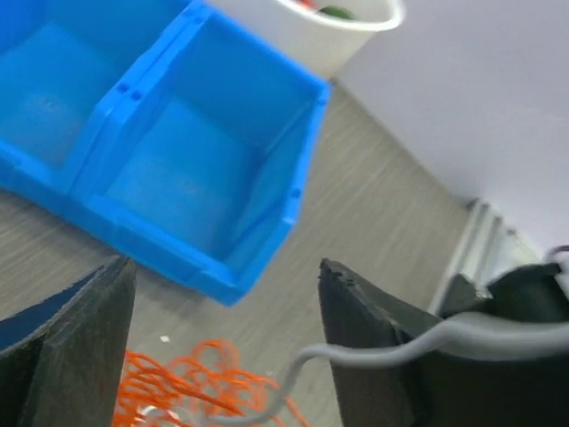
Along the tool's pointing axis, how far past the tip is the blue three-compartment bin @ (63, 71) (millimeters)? 311 millimeters
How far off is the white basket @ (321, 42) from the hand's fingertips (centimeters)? 41.4 centimeters
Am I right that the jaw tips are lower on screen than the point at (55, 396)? No
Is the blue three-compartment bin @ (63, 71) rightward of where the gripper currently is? No
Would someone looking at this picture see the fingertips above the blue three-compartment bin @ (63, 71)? No
